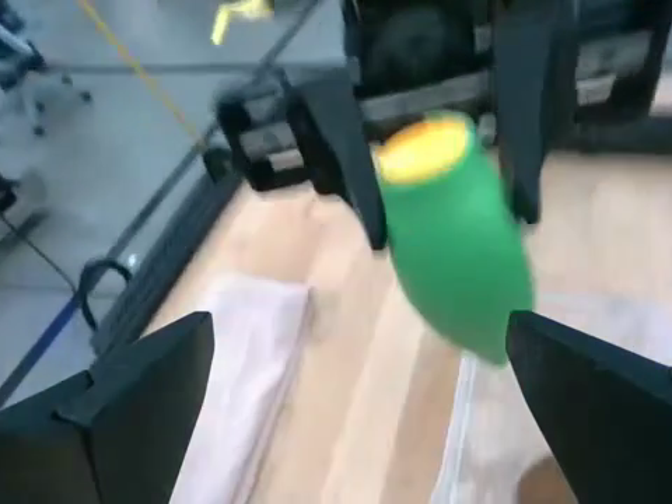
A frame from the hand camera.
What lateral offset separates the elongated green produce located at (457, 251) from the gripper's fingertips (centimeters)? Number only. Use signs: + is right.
+2.9
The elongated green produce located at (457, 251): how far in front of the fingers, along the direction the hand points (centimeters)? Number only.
2.8
